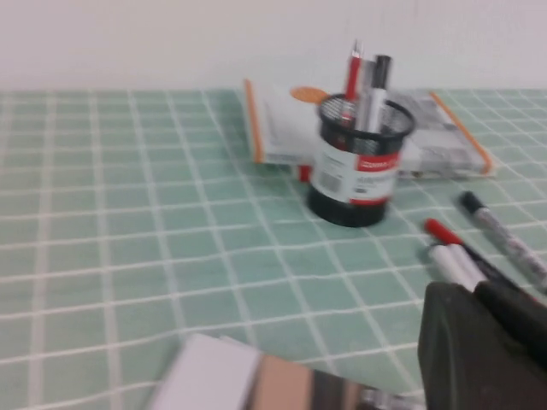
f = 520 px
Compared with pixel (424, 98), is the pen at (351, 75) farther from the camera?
No
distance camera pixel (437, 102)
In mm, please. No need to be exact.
709
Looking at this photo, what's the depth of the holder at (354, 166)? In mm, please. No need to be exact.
467
